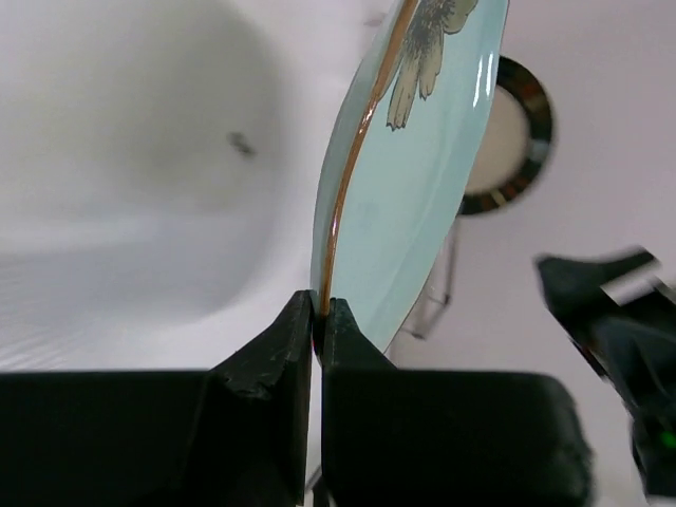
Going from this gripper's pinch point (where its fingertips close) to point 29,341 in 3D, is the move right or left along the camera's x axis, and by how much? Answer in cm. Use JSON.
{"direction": "left", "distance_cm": 12.6}

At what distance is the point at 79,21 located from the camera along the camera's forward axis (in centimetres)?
17.9

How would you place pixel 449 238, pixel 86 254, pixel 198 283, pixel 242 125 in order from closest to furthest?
pixel 86 254
pixel 198 283
pixel 242 125
pixel 449 238

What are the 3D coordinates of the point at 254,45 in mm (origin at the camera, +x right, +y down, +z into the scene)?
(-61, -154, 300)

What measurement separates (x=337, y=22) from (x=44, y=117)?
345 millimetres

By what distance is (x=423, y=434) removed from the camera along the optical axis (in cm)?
3.1

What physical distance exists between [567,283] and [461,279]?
0.446 meters

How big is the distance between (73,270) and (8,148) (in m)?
0.058

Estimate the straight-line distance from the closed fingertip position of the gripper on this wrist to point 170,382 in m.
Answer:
0.116

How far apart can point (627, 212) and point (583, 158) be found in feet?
0.381

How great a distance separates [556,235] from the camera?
29.07 inches

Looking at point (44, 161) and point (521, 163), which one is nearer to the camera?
point (44, 161)

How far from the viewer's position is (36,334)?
6.98 inches

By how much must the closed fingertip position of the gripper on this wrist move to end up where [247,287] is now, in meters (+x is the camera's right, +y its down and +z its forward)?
(-0.066, 0.008, 0.181)

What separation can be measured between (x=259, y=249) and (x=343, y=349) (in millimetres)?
259

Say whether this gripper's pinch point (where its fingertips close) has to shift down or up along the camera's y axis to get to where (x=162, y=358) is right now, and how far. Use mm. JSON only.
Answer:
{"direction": "down", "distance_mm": 45}

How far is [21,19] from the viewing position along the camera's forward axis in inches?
6.24

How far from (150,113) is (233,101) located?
79mm

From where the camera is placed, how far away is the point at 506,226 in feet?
2.526

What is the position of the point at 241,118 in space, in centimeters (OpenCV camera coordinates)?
(-7.0, -10.0, 29.7)

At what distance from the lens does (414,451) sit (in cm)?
3.0

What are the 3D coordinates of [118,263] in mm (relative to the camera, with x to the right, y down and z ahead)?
(-113, 3, 213)

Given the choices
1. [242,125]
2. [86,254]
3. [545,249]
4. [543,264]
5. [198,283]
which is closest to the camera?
[86,254]

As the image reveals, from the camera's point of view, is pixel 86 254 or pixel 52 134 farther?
pixel 86 254

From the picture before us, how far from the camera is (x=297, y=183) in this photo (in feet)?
1.281

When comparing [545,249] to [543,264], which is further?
[545,249]

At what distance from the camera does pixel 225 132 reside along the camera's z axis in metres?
0.282
